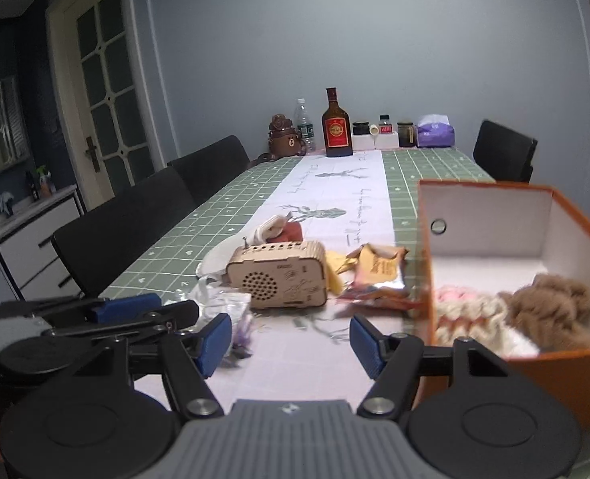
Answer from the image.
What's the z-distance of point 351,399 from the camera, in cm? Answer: 23.7 centimetres
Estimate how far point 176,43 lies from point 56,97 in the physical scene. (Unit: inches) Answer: 39.9 inches
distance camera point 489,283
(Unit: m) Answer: 0.333 metres
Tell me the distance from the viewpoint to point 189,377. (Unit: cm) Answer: 6.6 centimetres
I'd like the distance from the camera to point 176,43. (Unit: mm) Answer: 1100 millimetres
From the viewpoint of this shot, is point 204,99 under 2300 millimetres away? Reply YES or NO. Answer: YES
